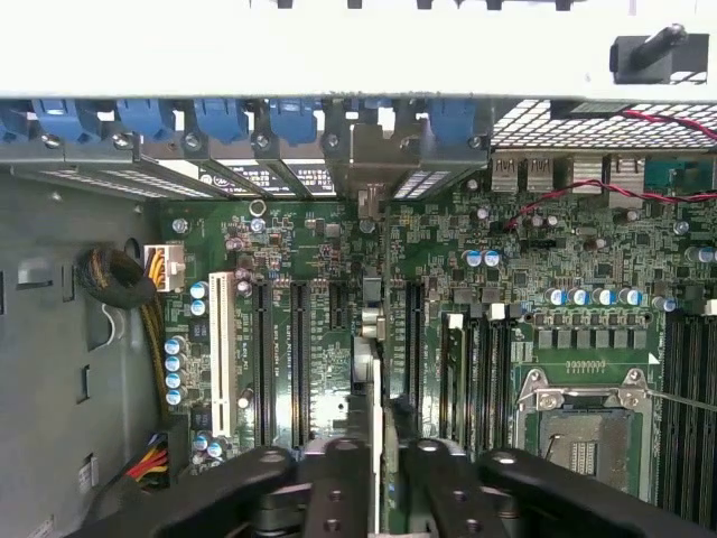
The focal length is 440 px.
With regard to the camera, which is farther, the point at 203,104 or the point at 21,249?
the point at 21,249

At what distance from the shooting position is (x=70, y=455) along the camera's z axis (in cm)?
17.3

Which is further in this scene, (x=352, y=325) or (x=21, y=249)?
(x=352, y=325)

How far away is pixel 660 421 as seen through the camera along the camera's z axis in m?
0.244

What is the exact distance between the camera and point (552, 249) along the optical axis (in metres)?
0.237

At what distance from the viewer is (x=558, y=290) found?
0.761 feet

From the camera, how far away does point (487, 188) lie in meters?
0.231

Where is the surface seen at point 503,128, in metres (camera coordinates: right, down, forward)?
(0.056, -0.056, 0.169)

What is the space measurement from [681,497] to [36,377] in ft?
1.054

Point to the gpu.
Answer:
(372, 370)

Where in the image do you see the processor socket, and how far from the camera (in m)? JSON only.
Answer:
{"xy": [583, 432], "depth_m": 0.242}

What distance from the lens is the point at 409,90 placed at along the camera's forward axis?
0.281 ft

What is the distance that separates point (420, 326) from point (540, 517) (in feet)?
0.493

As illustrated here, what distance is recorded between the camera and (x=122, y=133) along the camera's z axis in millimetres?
125

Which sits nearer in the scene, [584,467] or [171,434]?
[171,434]

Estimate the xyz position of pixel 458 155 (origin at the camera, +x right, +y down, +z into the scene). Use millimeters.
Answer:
(29, -34, 127)

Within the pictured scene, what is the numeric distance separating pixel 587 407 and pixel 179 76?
0.824 feet

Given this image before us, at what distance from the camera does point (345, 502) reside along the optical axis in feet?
0.266

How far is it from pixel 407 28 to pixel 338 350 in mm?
180
